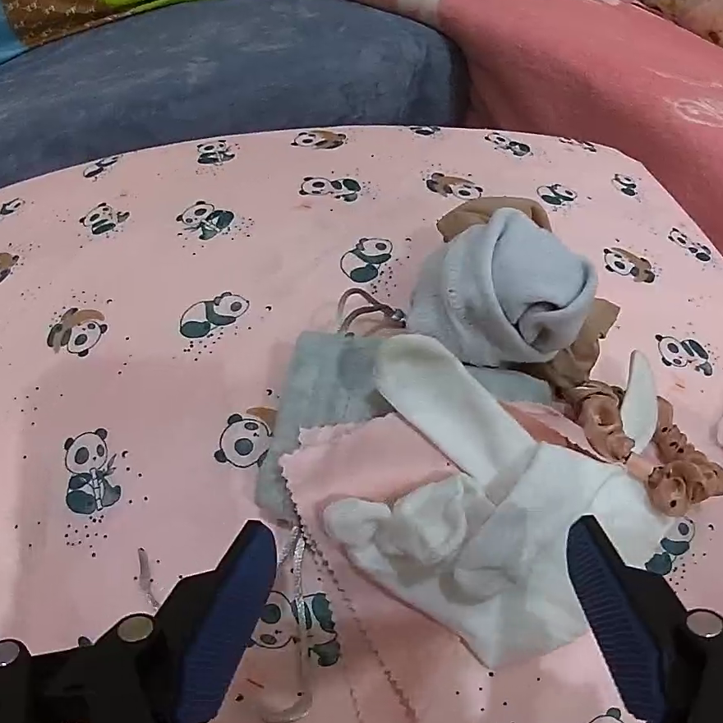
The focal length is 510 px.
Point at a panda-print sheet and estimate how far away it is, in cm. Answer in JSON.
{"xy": [49, 393], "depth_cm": 17.5}
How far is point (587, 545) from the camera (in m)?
0.101
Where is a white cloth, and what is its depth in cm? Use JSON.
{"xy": [474, 545], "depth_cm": 13.4}
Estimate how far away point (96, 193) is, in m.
0.252
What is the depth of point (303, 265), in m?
0.232
